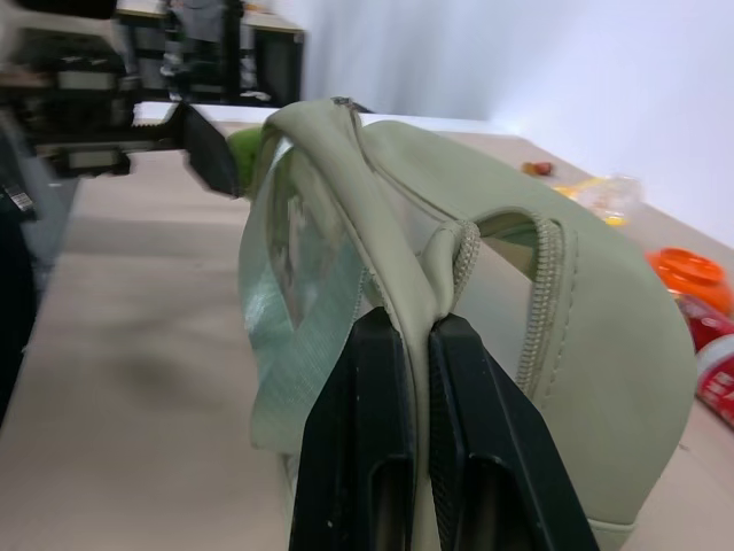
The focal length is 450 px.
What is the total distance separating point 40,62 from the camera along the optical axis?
0.614ft

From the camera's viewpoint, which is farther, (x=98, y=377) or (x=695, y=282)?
(x=695, y=282)

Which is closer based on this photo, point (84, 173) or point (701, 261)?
point (84, 173)

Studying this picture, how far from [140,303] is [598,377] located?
0.31m

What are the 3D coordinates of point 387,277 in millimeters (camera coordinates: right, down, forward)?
(5, 0, 87)

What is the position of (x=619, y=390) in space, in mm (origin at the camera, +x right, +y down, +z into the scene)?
(61, 27, 105)

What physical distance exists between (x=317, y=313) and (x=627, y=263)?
3.16 inches

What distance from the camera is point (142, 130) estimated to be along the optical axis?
0.23 m

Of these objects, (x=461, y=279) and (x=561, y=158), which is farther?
(x=561, y=158)

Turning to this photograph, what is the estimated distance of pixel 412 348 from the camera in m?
0.08

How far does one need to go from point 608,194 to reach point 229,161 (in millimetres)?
419

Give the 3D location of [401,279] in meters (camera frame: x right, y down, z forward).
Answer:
(0.008, 0.001, 0.086)

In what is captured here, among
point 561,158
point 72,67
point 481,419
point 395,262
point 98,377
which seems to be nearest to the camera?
point 481,419

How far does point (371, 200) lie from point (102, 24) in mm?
197

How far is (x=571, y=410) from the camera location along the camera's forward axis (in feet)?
0.34

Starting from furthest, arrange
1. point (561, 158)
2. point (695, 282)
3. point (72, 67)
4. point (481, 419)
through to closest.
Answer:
point (561, 158) > point (695, 282) > point (72, 67) > point (481, 419)

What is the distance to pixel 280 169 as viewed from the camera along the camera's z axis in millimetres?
197

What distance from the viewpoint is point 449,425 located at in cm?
6.5

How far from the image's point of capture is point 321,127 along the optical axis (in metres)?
0.14

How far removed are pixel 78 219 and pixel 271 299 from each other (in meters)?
0.30

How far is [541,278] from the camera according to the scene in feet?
0.32

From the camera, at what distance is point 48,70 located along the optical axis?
0.19 m

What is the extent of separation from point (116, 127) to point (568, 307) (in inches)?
8.66
